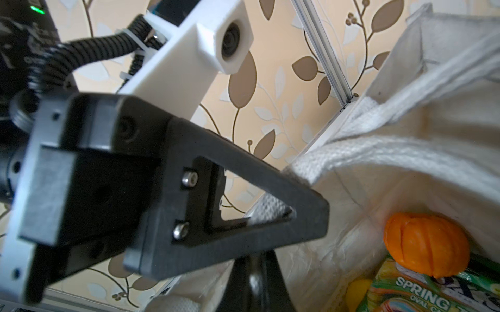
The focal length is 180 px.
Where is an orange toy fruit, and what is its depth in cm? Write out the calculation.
Pixel: (426, 243)
Endpoints: (419, 272), (434, 215)
Size in the image = √((434 − 419)² + (272 − 215)²) = 59 px
Physical size ≈ 6.2 cm
Depth = focal length × physical size / size in the image = 180 × 6.2 / 59 = 18.9 cm
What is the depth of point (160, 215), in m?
0.078
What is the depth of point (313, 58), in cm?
56.3
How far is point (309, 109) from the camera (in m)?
0.610
